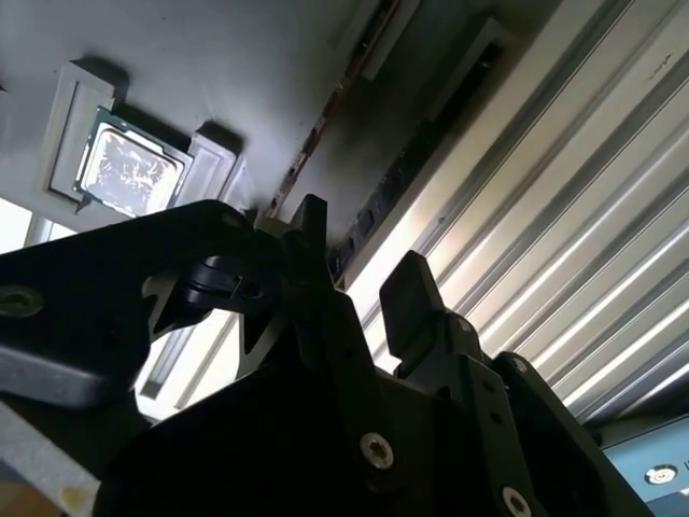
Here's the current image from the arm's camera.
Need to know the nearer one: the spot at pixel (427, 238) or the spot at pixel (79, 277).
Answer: The spot at pixel (79, 277)
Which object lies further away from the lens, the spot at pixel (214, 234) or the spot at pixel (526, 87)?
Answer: The spot at pixel (526, 87)
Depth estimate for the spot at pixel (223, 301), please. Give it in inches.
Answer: 4 in
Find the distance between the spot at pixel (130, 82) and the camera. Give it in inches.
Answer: 6 in
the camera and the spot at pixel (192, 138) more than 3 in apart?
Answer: Yes
